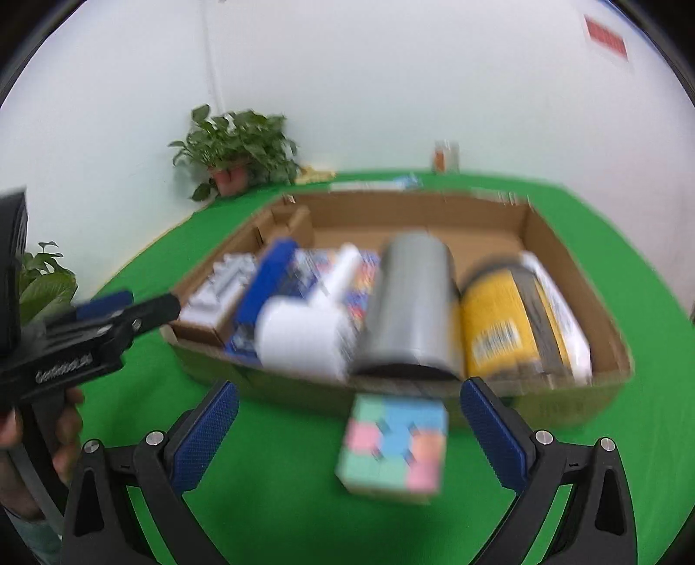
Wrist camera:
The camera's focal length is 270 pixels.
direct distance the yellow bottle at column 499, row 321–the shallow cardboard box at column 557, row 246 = 20.8 cm.
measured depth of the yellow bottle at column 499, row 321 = 18.4 cm.
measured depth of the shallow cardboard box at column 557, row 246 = 27.5 cm.
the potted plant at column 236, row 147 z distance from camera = 78.0 cm.
